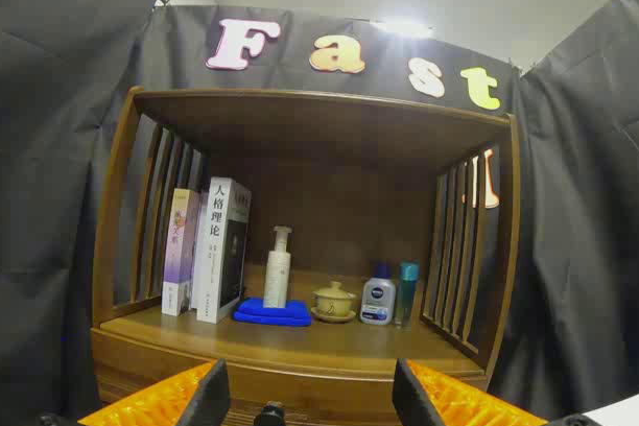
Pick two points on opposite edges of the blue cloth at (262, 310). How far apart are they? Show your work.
Actual span ≈ 12.6 cm
Opposite edges: (235, 309), (308, 314)
Span in pixels = √((308 − 235)² + (314 − 309)²) = 73 px
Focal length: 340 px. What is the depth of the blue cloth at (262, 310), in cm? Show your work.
Distance from the camera = focal length × actual span / span in pixels = 340 × 12.6 / 73 = 58.7 cm
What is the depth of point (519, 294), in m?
1.039
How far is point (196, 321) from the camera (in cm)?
51.1
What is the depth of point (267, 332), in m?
0.510
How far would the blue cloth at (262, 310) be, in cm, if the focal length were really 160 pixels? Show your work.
Distance from the camera = focal length × actual span / span in pixels = 160 × 12.6 / 73 = 27.6 cm
